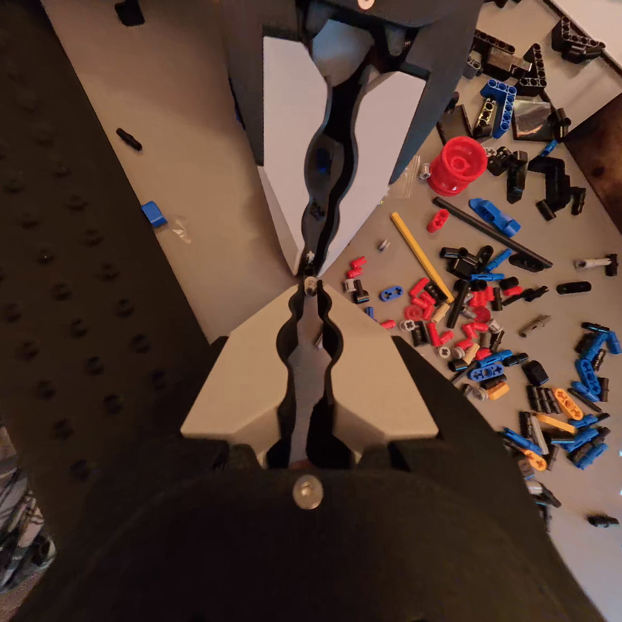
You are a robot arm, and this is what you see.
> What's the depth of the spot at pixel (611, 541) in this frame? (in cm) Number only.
16.3
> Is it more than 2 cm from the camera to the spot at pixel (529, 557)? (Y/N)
Y
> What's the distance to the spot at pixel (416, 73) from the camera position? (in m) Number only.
0.103
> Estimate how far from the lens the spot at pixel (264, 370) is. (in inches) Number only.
3.2
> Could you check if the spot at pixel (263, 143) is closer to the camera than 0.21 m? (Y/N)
Y
